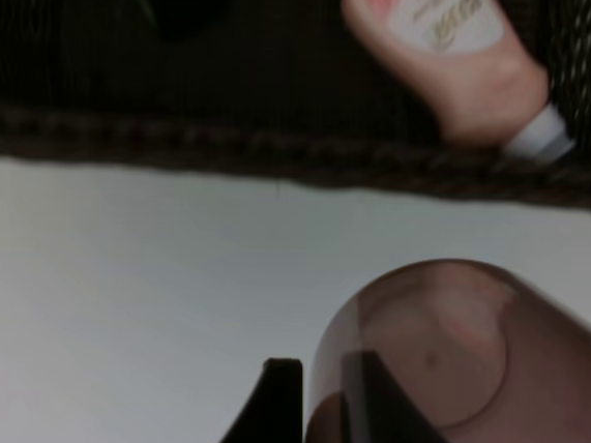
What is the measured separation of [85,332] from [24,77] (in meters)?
0.114

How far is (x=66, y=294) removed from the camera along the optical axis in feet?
0.885

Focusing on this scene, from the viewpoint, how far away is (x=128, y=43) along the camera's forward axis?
287mm

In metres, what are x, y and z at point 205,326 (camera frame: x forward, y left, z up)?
(0.276, 0.039, -0.046)

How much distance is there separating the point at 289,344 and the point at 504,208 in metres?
0.119

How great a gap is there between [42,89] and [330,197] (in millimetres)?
135

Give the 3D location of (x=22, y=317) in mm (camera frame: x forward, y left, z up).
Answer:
(267, 114, -40)

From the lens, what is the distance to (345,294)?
285mm

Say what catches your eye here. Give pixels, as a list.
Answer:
- pink bottle [446, 50]

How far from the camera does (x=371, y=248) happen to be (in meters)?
0.288

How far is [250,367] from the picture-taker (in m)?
0.278

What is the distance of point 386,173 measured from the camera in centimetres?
28.9

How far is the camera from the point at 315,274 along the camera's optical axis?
0.931ft

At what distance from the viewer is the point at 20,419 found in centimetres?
26.5

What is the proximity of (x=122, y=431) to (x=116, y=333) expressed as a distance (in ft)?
0.133
